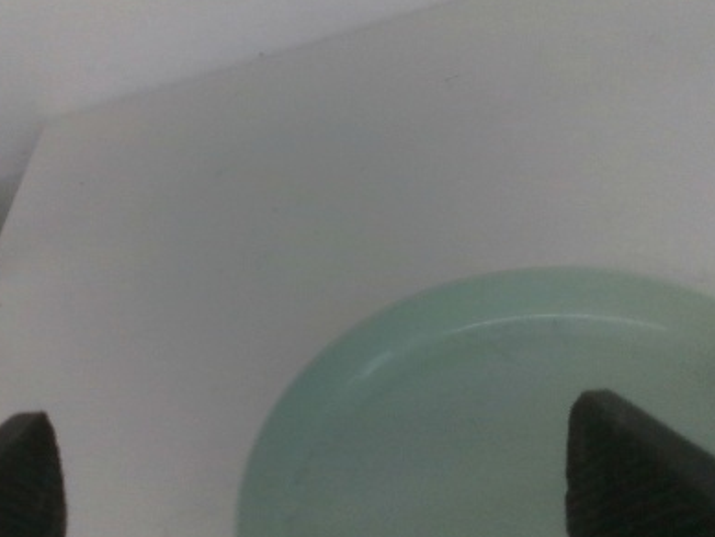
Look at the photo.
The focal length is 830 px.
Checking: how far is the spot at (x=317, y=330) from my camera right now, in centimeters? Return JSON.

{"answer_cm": 35.4}

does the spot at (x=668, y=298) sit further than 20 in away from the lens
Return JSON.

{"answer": false}

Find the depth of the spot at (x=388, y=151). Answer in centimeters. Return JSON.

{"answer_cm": 45.7}

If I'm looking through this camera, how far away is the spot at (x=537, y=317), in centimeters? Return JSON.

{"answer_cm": 32.3}

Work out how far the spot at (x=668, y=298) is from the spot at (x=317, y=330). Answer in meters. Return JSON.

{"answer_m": 0.137}

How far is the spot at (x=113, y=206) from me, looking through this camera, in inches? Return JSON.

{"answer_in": 19.3}

